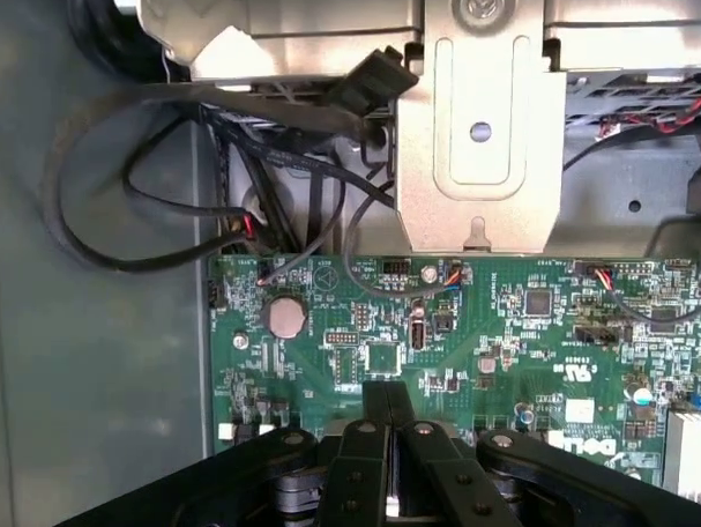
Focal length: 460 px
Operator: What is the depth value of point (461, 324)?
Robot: 220 mm.
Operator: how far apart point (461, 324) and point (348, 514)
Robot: 157 mm.
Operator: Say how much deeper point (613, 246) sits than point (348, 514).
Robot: 151 mm.
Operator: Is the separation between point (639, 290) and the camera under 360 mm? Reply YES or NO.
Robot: YES.
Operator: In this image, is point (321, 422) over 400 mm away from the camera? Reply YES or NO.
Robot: NO.
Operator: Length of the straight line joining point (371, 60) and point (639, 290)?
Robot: 171 mm.
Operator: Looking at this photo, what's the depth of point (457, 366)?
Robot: 223 mm.
